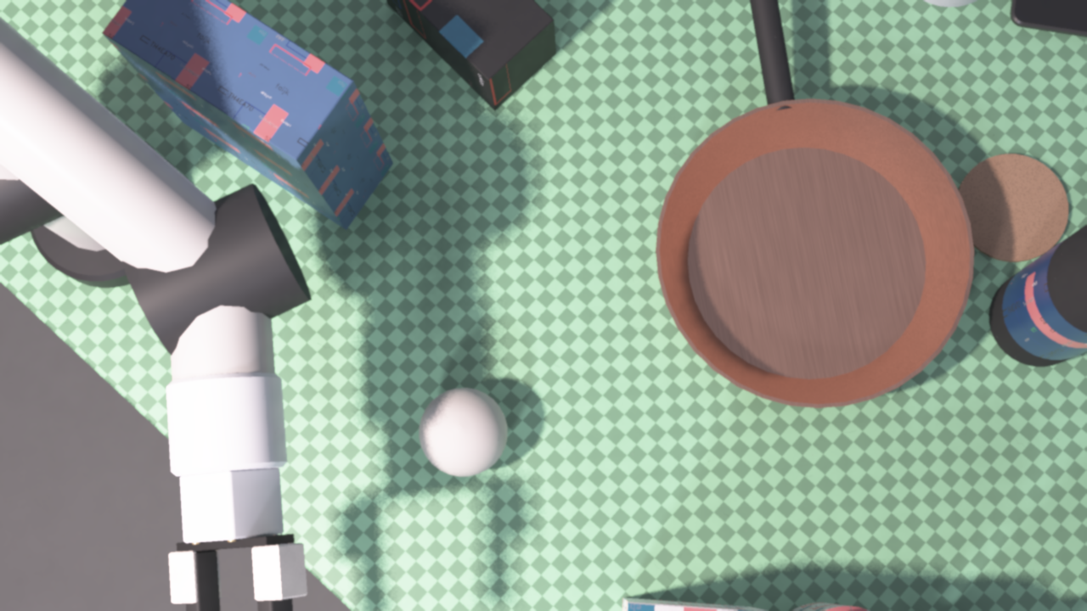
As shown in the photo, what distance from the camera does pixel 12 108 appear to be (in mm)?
861

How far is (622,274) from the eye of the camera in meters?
1.170

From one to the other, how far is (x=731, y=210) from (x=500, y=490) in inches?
11.24

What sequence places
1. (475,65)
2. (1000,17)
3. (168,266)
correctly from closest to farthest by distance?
(168,266), (475,65), (1000,17)

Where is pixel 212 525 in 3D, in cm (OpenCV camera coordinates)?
(-20.8, 13.9, 93.2)

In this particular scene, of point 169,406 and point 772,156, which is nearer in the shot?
point 169,406

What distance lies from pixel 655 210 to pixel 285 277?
0.351 meters

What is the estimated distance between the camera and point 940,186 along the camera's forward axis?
113.7 cm

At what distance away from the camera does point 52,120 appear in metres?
0.873

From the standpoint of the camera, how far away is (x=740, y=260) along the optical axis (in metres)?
1.165

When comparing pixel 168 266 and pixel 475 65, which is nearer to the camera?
pixel 168 266

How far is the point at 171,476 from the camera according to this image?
2.074 m

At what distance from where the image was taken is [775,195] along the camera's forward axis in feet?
3.848

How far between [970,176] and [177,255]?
0.621 m

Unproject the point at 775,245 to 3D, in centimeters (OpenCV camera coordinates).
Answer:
(18.3, -4.7, 116.6)

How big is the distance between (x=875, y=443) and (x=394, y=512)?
37.4 centimetres

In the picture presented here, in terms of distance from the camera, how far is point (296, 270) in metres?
0.980

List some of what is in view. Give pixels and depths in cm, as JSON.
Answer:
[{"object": "box", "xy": [257, 98], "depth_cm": 98.9}, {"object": "coaster", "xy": [1014, 207], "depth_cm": 116.5}]
